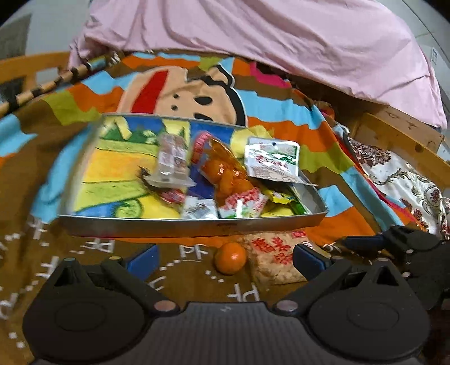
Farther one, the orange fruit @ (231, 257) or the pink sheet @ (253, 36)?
pink sheet
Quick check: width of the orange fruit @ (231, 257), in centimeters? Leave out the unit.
3.7
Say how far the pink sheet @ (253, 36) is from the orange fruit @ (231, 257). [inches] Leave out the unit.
27.1
